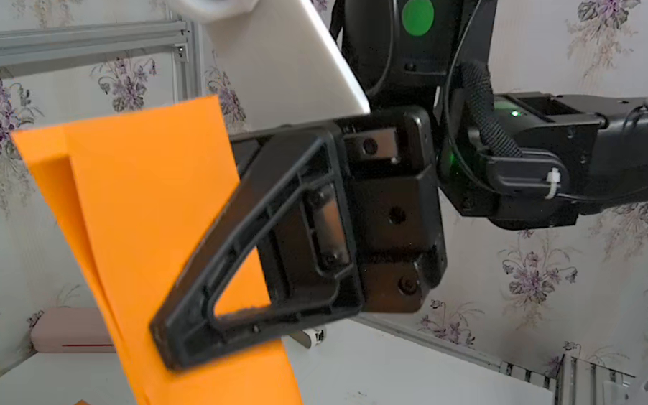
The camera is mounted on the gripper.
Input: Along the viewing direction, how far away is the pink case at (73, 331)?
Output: Approx. 72.0 centimeters.
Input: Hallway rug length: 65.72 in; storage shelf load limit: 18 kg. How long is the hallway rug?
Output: 65.72 in
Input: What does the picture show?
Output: A black robot gripper holds a folded orange sheet above a white table, with another black robot arm and floral wallpaper behind it.
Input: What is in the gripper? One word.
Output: Paper
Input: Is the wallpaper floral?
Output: Yes, it has purple flowers.
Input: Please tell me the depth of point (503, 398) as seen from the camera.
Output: Approx. 67.3 centimeters.
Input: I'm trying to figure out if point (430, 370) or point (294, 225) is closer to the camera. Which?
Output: Point (294, 225).
